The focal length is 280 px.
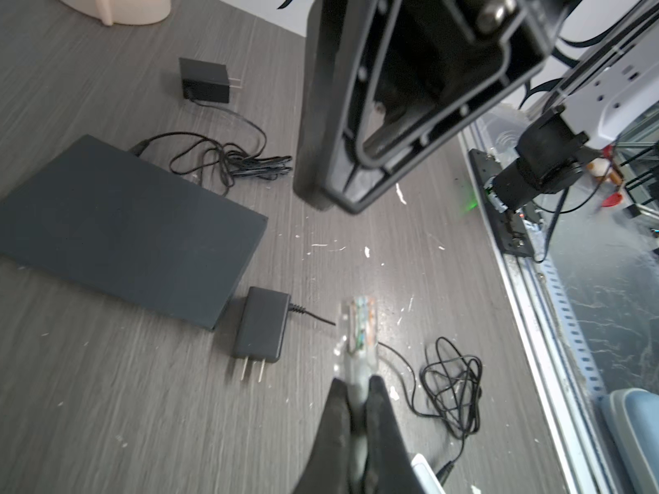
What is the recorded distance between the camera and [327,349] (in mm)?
257

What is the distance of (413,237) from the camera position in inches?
13.91

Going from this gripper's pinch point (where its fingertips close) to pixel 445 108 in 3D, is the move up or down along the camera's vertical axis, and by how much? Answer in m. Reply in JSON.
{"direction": "up", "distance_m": 0.087}

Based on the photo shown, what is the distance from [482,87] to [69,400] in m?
0.28

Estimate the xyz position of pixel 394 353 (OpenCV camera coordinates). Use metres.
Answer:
(0.066, 0.100, 0.275)

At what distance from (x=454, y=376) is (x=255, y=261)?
0.23 m

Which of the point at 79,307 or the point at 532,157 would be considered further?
the point at 532,157

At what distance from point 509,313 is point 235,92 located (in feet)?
1.47

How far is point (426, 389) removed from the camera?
0.27 m

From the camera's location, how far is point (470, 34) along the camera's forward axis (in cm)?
7.9

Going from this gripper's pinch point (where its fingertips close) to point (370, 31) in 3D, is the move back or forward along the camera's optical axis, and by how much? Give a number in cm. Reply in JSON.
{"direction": "back", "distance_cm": 2.4}

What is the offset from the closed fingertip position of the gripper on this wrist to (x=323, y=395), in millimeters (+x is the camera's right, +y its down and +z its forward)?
(-12, 70, 144)

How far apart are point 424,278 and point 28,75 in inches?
17.37

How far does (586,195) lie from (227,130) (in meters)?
0.74

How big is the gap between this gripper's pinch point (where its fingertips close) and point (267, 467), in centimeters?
16.0

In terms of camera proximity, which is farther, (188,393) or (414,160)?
(188,393)

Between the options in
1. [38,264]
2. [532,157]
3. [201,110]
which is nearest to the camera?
[38,264]

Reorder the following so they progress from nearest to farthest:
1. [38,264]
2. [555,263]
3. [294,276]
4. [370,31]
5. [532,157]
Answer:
1. [370,31]
2. [38,264]
3. [294,276]
4. [532,157]
5. [555,263]

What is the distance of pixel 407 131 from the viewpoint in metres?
0.08

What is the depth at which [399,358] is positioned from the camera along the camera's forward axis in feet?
0.90

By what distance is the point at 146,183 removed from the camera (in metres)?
0.25

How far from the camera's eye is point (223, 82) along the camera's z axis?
326 millimetres

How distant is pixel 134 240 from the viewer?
0.22 meters

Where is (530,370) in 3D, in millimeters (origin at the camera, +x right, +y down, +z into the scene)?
(246, 141, 320)

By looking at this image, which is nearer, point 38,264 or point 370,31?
point 370,31

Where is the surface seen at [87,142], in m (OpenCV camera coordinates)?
(-0.198, -0.081, 0.245)

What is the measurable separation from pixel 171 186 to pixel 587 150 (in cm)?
46.3
